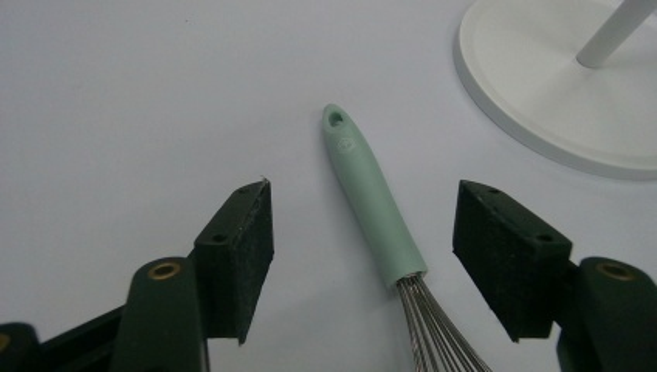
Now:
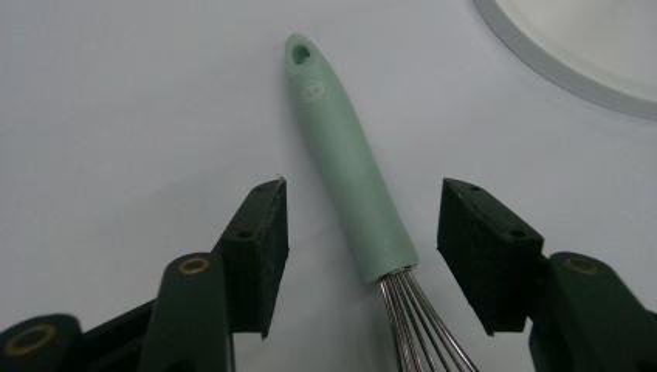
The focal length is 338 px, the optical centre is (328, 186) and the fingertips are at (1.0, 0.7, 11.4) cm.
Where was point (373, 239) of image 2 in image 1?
[392, 250]
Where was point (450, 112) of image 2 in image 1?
[449, 165]
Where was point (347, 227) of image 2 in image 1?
[371, 243]
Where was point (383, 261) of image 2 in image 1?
[399, 266]
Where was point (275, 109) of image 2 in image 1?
[313, 158]
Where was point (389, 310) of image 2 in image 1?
[407, 313]
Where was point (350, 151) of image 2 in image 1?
[374, 187]
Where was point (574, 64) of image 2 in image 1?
[541, 133]
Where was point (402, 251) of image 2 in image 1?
[413, 258]
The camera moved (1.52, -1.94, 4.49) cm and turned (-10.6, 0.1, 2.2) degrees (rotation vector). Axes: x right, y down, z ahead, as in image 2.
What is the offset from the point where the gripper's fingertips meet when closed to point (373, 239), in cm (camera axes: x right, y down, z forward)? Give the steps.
In image 1: (392, 250)
Lens distortion: small
Without the rotation = (392, 250) rotated by (10.6, -0.1, -2.2) degrees = (391, 184)
Parallax in y = 184 − 239 = -55 px
Pixels from centre = 184 − 186 = -2 px
Depth = (focal length × move down − pixels from centre × move ahead) ÷ parallax = (338 × (-1.94) − (-2) × 4.49) ÷ (-55) = (-655.72 − (-8.98)) ÷ (-55) = -646.74 ÷ (-55) = 11.8 cm
Right of the camera = (x − centre x) × depth ÷ focal length = (373 − 328) × 11.8 ÷ 338 = 1.6 cm
Down from the camera = (y − centre y) × depth ÷ focal length = (239 − 186) × 11.8 ÷ 338 = 1.9 cm
Offset = (right, down, depth) − fingertips = (1.6, 1.9, 11.8) − (1.0, 0.7, 11.4) = (0.6, 1.2, 0.4) cm
Would closing now pinch that exact spot? maybe
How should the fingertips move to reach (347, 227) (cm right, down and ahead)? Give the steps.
In image 1: (371, 243)
Lens distortion: small
Without the rotation = (371, 243) rotated by (10.6, -0.1, -2.2) degrees = (371, 178)
Parallax in y = 178 − 227 = -49 px
Pixels from centre = 178 − 186 = -8 px
Depth = (focal length × move down − pixels from centre × move ahead) ÷ parallax = (338 × (-1.94) − (-8) × 4.49) ÷ (-49) = (-655.72 − (-35.92)) ÷ (-49) = -619.8 ÷ (-49) = 12.6 cm
Right of the camera = (x − centre x) × depth ÷ focal length = (347 − 328) × 12.6 ÷ 338 = 0.7 cm
Down from the camera = (y − centre y) × depth ÷ focal length = (227 − 186) × 12.6 ÷ 338 = 1.5 cm
Offset = (right, down, depth) − fingertips = (0.7, 1.5, 12.6) − (1.0, 0.7, 11.4) = (-0.3, 0.8, 1.2) cm
Would closing now pinch that exact spot? maybe
